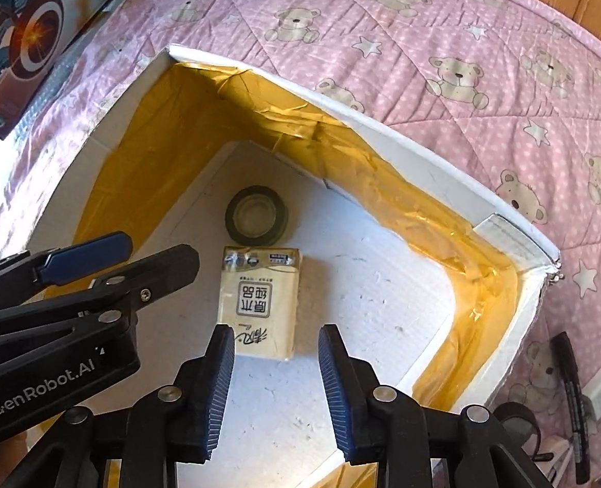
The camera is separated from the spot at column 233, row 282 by 8 in.
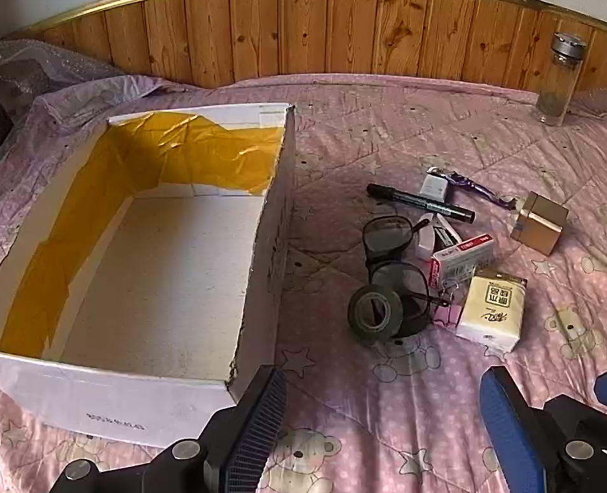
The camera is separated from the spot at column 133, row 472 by 3 in.
